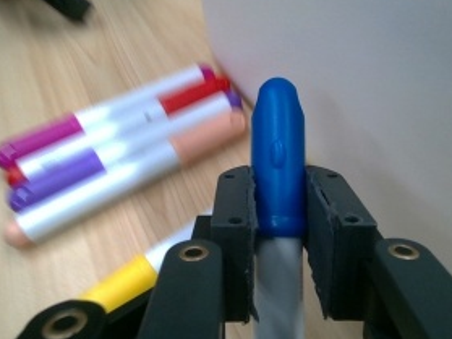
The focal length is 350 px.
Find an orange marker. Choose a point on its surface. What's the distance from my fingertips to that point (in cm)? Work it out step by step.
Where the fingertips would meet: at (276, 191), depth ≈ 11.2 cm
Orange marker: at (46, 216), depth ≈ 16.5 cm
Ahead = object depth - fingertip depth = 16.5 - 11.2 = 5.3 cm
Right of the fingertips ≈ -10.4 cm
Down from the fingertips ≈ 1.5 cm
Straight-line distance = √(ahead² + right² + down²) = √(5.3² + (-10.4)² + 1.5²) = 11.8 cm
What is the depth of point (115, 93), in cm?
23.6
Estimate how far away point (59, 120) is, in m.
0.200
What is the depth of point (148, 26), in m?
0.284
